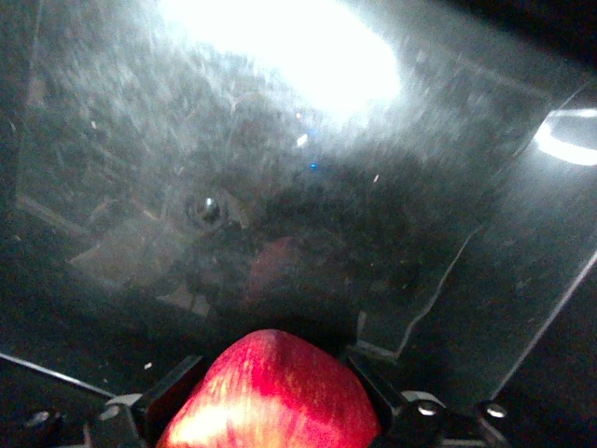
Looking at this photo, is the surface at (58, 311) or the surface at (143, 48) farther from where the picture was taken?
=> The surface at (58, 311)
i need the depth for the surface at (202, 216)
Use cm. Round it.
=> 15 cm
What distance is the surface at (116, 382) from the camera at in cm? Round it.
=> 18 cm
Estimate the distance from the camera to the surface at (383, 295). Use cm. Round it.
=> 15 cm
How far off is the surface at (58, 311) from the surface at (324, 261) in cm? Round it.
=> 13 cm
The surface at (202, 216) to the surface at (116, 382), how far in cm? Round it.
=> 10 cm
What's the distance to the surface at (136, 38) from the camera position in cm? Round it.
=> 13 cm
